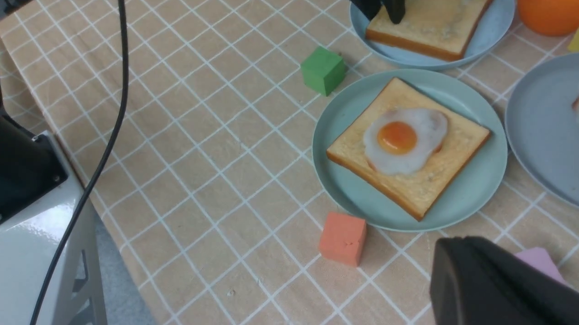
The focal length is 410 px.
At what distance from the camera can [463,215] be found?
14.55 inches

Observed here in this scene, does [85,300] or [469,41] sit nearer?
[469,41]

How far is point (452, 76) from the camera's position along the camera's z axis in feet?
1.521

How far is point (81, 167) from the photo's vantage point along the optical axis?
49.5 cm

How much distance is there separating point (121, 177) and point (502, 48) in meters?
0.458

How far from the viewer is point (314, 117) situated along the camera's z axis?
470 millimetres

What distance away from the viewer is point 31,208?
1.553 feet

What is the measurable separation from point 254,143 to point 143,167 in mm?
131

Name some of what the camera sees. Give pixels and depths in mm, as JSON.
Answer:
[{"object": "table", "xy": [406, 278], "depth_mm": 368}]

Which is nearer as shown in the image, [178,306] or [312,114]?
[178,306]

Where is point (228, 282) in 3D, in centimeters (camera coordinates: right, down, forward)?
(-5.9, 11.6, 39.7)

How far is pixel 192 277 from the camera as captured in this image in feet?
1.333

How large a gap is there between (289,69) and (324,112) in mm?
97

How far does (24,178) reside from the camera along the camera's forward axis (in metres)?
0.457

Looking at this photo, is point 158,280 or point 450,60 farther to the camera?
point 450,60

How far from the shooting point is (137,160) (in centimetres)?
48.6

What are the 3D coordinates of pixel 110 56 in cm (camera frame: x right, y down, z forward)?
(-24.6, -14.6, 58.1)

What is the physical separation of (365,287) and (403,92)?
0.207m
